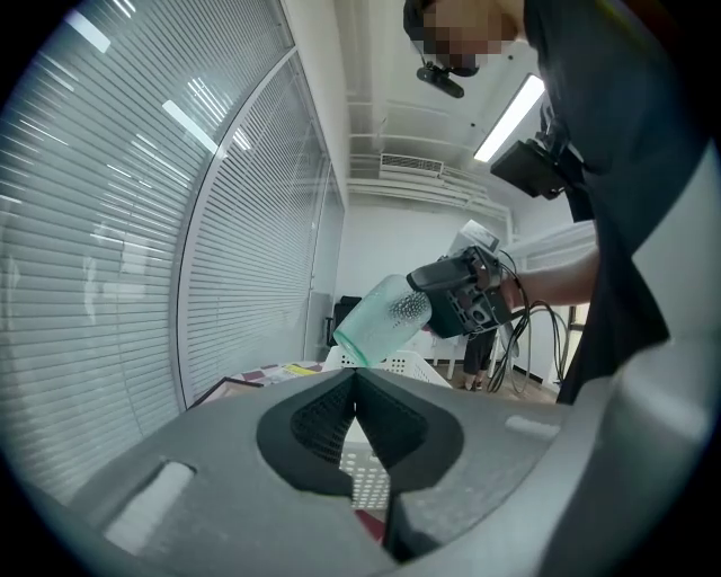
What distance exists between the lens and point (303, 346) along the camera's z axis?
4.686 feet

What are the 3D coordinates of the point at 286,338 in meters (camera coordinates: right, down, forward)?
(-0.502, 0.358, 1.092)

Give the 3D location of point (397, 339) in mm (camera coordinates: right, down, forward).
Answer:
(39, 55, 170)

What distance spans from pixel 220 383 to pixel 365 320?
0.50 m

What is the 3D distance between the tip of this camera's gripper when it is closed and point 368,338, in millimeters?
53

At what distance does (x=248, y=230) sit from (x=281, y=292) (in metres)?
0.45

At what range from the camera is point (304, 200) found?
1.12 m

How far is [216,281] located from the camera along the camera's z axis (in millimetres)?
492

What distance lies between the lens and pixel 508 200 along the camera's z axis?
2.29m

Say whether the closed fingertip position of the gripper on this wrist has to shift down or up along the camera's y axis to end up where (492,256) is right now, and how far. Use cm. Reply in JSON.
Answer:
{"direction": "up", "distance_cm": 9.6}

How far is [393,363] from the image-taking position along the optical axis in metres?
0.47

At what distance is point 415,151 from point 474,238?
9.684ft

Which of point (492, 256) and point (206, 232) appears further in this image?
point (206, 232)

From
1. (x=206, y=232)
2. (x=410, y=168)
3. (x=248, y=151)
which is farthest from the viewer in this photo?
(x=410, y=168)

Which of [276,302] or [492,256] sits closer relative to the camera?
[492,256]

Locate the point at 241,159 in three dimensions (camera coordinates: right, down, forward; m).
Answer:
(-0.453, -0.490, 0.483)

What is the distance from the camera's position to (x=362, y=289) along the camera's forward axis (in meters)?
2.71

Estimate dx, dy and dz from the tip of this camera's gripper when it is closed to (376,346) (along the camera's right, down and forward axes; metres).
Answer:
(0.009, 0.006, 0.053)

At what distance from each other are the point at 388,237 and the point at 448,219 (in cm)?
117.6

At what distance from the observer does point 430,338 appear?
2.62m

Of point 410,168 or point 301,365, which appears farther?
point 410,168

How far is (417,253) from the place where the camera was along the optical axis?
2.71 meters

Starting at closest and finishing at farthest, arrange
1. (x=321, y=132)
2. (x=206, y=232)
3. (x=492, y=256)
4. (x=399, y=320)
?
(x=399, y=320) < (x=492, y=256) < (x=206, y=232) < (x=321, y=132)

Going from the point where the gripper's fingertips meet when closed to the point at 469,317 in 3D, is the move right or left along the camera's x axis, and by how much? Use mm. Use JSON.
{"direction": "right", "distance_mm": 151}

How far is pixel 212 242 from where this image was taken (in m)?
0.45

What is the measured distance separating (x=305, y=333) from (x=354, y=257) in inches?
63.50

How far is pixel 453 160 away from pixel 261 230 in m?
3.03
